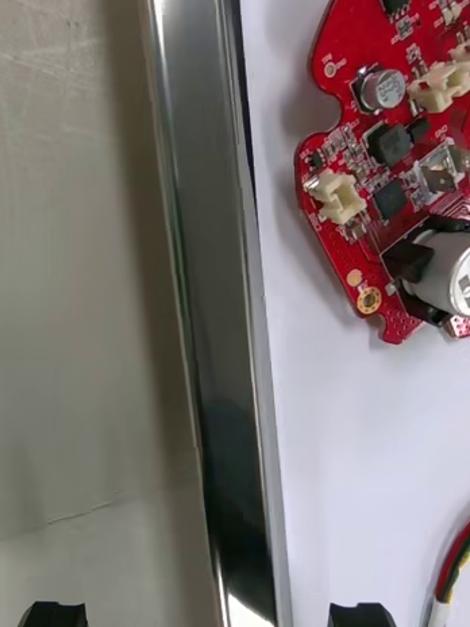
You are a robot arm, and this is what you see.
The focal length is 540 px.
measured depth of the surface at [93, 339]: 11.2 centimeters
the surface at [296, 485] ↔ the surface at [343, 493] distance: 1.4 centimeters
real distance the surface at [381, 573] to the surface at [304, 197]: 10.5 centimeters
the surface at [93, 339] → the surface at [419, 537] length: 10.5 centimeters
the surface at [300, 350] z distance from camera: 12.6 centimeters
